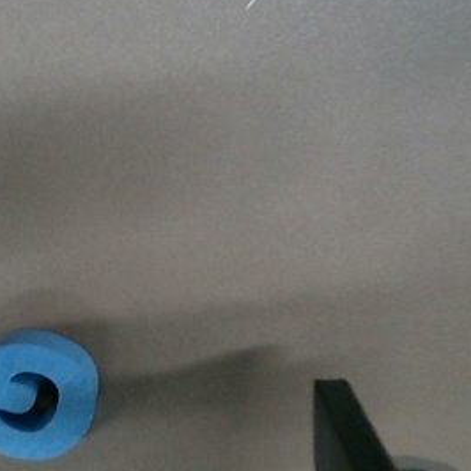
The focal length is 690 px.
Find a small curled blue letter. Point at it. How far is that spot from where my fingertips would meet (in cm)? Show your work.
Where the fingertips would meet: pixel (123, 397), depth: about 16.4 cm
Small curled blue letter: pixel (34, 395), depth: about 16.6 cm
Ahead = object depth - fingertip depth = 16.6 - 16.4 = 0.2 cm
Right of the fingertips: about -2.2 cm
Down from the fingertips: about 0.1 cm
Straight-line distance = sqrt(ahead^2 + right^2 + down^2) = sqrt(0.2^2 + (-2.2)^2 + 0.1^2) = 2.2 cm
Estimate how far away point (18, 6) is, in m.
0.157
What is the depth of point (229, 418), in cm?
17.7
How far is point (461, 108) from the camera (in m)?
0.165
